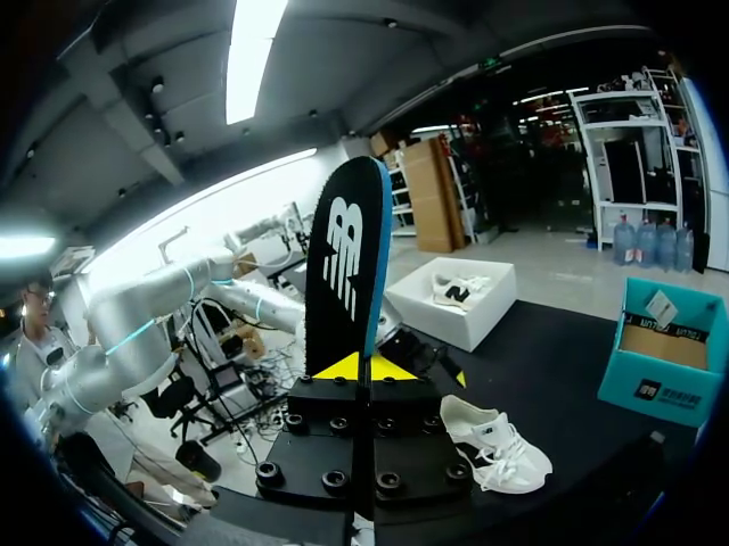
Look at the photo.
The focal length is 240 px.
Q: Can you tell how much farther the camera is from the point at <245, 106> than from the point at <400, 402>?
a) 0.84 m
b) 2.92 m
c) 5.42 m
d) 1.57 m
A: d
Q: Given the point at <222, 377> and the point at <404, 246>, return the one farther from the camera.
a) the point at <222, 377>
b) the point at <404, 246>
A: b
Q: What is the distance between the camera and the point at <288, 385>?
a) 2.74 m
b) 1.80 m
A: b
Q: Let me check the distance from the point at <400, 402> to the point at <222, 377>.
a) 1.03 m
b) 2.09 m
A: b
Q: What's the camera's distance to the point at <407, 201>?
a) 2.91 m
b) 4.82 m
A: b
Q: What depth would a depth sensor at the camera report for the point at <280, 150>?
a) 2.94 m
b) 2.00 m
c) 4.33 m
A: c
